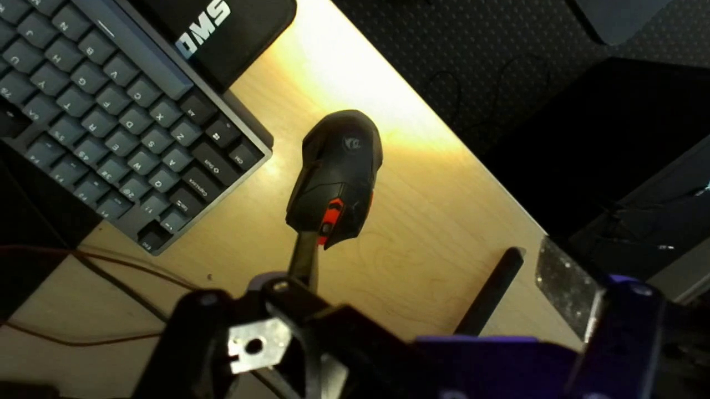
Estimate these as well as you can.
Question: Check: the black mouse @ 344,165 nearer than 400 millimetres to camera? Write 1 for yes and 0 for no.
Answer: 1

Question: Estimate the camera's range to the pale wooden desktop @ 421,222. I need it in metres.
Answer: I'd say 0.395 metres.

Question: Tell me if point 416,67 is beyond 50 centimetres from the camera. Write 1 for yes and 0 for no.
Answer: 1

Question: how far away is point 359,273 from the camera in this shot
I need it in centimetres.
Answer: 40.7 centimetres or so.

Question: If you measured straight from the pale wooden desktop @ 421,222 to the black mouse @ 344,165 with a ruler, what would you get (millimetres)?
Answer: ~117 millimetres

